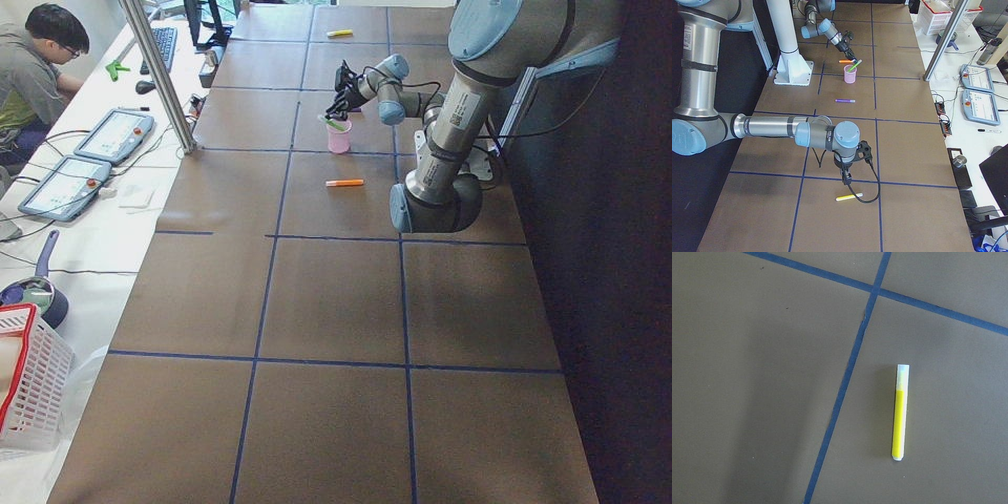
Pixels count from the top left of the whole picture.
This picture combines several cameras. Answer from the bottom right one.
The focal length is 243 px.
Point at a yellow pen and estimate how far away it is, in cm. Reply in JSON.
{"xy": [900, 415], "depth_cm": 33.6}
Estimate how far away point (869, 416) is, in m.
0.34
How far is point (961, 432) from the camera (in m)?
0.34
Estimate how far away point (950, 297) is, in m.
0.33
